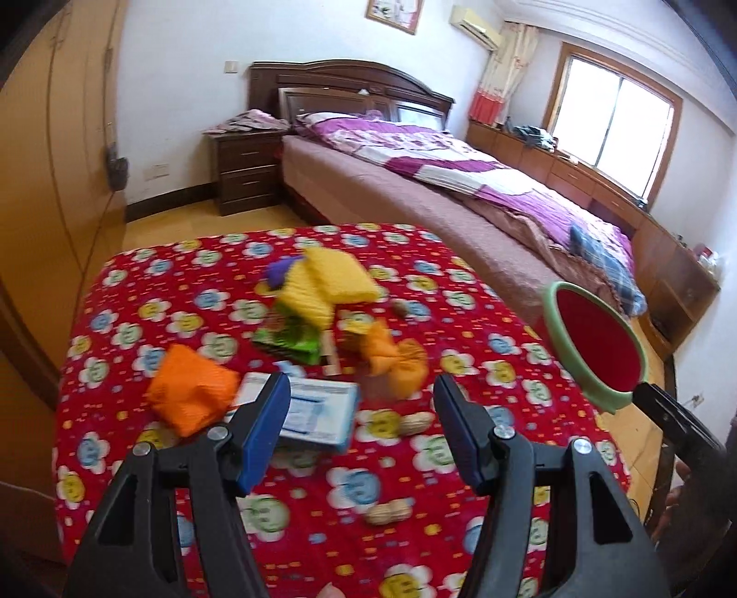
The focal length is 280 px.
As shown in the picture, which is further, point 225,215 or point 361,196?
point 225,215

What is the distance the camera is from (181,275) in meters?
0.306

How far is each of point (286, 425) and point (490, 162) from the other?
2.294 meters

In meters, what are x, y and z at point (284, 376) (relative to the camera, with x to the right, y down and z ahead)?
(-0.033, 0.029, 0.110)

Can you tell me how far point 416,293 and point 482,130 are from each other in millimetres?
3402

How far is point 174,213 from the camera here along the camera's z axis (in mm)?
1492

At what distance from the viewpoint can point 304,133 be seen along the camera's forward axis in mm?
1500

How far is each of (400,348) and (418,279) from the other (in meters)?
0.148

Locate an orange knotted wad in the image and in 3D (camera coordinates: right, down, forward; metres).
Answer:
[396,364], at (0.026, 0.051, 0.237)

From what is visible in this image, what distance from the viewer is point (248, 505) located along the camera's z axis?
148mm

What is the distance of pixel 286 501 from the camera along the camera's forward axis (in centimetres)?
15.7

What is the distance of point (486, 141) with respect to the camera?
272.4cm

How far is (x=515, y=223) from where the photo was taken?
81.6 cm

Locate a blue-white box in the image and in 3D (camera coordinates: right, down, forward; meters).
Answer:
[312, 408], at (-0.036, 0.070, 0.179)

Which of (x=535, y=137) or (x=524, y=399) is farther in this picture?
(x=535, y=137)

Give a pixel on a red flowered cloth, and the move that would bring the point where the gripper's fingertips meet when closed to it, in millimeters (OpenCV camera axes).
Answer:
[138,295], offset (-279, -46, 137)

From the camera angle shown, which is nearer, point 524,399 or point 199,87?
point 524,399

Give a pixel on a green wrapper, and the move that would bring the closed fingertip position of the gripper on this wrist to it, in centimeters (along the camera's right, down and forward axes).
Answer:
(289, 339), offset (-7.0, -0.2, 12.7)

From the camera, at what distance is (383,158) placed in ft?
4.004

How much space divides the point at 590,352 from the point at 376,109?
227.3cm

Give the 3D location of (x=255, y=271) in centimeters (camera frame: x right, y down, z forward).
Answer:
(-13.8, -4.2, 33.6)

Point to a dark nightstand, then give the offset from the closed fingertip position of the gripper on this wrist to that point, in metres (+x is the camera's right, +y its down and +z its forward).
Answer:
(243, 169), offset (-0.727, -0.837, 1.309)
